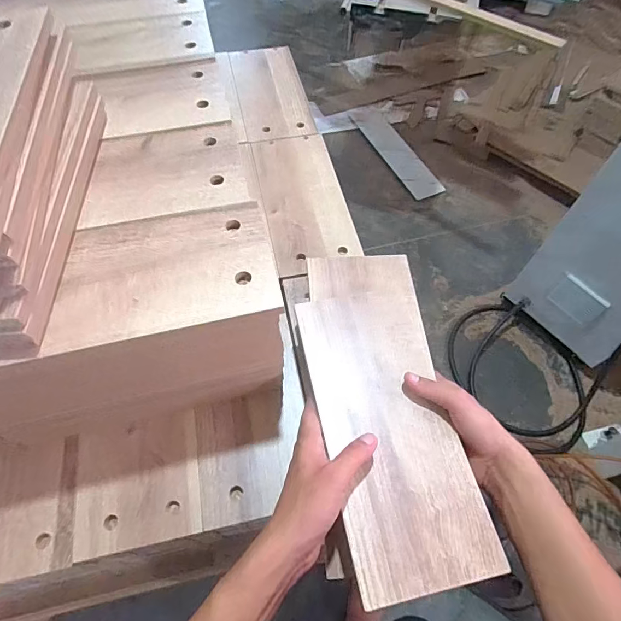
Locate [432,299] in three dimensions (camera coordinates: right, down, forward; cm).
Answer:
(49.4, -4.3, 168.4)

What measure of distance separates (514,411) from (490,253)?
686 mm

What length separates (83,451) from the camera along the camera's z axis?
46.8 centimetres

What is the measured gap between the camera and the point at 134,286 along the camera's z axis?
0.363 m

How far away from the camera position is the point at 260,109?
794mm

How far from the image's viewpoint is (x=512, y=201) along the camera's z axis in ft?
6.688

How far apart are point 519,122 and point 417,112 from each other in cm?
51.7

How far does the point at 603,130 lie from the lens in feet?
6.177

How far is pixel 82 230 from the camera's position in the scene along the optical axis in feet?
1.296

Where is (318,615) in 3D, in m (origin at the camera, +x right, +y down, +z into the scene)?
(0.023, 0.817, 1.109)

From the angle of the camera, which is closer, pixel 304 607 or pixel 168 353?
pixel 168 353

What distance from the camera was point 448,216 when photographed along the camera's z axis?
187.5cm

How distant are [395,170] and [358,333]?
1775 millimetres

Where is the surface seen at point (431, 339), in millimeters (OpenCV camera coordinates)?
(461, 112, 1582)

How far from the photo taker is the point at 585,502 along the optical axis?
1.309 meters

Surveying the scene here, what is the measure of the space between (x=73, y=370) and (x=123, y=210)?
0.162 m

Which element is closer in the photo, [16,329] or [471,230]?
[16,329]

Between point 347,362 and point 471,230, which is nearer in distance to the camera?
point 347,362

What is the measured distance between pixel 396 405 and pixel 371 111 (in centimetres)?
220.6

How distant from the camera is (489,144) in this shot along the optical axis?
2.030 metres

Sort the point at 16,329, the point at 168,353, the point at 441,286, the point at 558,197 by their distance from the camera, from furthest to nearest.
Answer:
the point at 558,197, the point at 441,286, the point at 168,353, the point at 16,329

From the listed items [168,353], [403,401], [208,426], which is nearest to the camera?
[168,353]

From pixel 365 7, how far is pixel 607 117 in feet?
4.602
